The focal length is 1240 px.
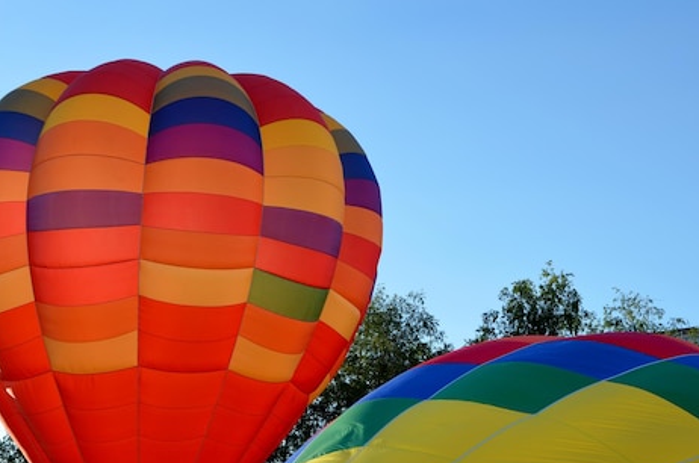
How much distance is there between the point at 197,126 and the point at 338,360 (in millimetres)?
3549

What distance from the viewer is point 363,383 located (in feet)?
91.9

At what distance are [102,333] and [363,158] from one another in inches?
172

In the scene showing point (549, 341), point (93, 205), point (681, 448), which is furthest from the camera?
point (93, 205)

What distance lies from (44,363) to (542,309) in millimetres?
15734

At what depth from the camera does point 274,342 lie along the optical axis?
13.9 meters

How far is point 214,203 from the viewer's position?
13407mm

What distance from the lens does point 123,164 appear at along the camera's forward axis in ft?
44.1

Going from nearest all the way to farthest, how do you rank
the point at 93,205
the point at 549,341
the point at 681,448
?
the point at 681,448, the point at 549,341, the point at 93,205

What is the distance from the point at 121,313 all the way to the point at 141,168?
1584 millimetres

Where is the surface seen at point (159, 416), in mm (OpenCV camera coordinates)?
(-2045, 1996, 13504)

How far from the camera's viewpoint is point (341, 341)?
1513 cm

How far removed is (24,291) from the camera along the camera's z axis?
44.3 ft

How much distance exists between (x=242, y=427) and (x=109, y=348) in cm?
179

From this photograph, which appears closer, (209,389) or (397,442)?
(397,442)

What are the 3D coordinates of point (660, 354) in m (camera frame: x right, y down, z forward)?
(1.62, 0.64, 6.43)

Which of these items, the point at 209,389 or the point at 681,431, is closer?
the point at 681,431

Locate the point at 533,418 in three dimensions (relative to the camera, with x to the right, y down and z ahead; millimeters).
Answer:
(858, 872, 5798)

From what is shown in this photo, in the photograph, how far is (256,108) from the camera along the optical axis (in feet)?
48.7

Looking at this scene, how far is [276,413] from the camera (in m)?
14.4

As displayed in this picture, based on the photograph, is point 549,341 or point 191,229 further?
point 191,229

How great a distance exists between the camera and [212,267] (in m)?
13.3

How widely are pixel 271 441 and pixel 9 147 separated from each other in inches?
176
